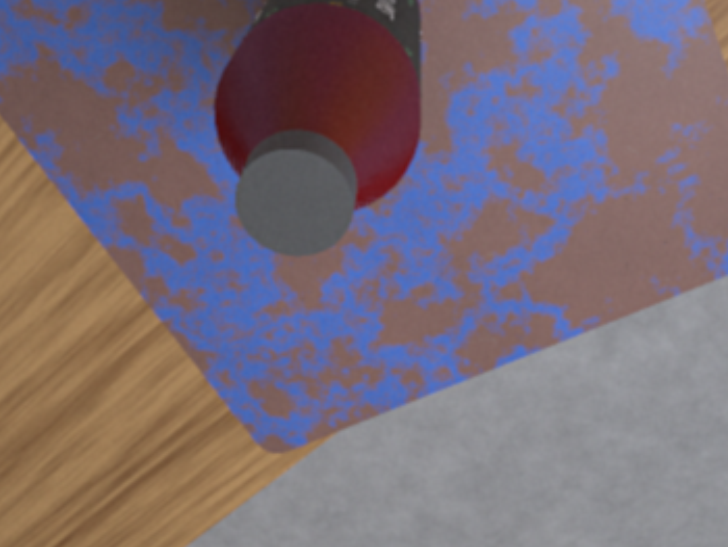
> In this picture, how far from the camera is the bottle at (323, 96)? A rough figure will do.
240 millimetres
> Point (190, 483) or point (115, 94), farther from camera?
Point (190, 483)
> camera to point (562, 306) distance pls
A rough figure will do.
457 millimetres
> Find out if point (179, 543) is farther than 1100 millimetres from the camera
No
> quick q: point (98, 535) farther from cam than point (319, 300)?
Yes
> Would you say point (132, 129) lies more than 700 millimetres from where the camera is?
No
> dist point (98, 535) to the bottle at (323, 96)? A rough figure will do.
417 millimetres
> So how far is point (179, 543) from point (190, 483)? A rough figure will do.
53 millimetres
